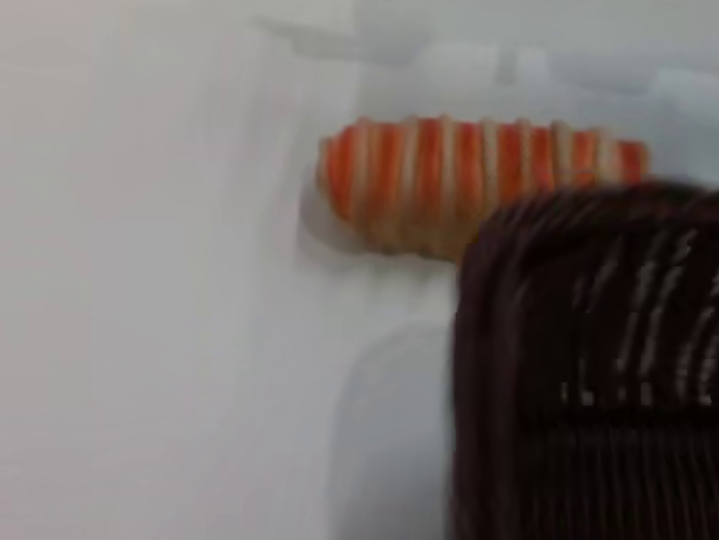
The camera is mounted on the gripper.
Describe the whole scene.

A rounded, ridged object in orange and tan lies on a pale, whitish surface. A dark brown, ribbed item fills the lower right and blocks part of the view. The picture is blurry, with soft grey shadows and reflections around the objects.

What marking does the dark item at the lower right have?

It has rows of thin, parallel ridges with some shiny light streaks.

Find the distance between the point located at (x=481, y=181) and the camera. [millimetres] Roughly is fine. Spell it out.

Four hundred seven millimetres.

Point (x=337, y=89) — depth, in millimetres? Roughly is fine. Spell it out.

Five hundred ten millimetres.

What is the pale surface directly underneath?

Under the ridged object and the dark item

